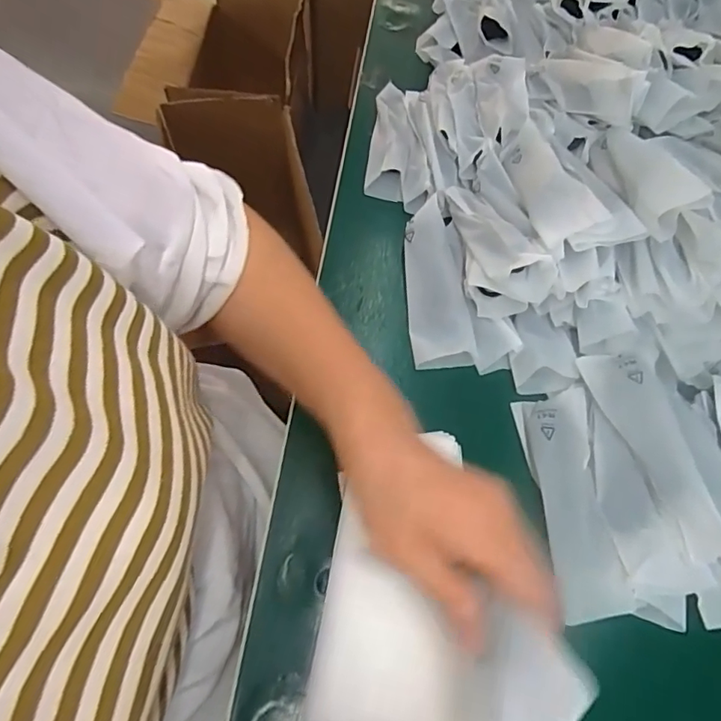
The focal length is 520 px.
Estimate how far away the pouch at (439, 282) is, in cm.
46.8
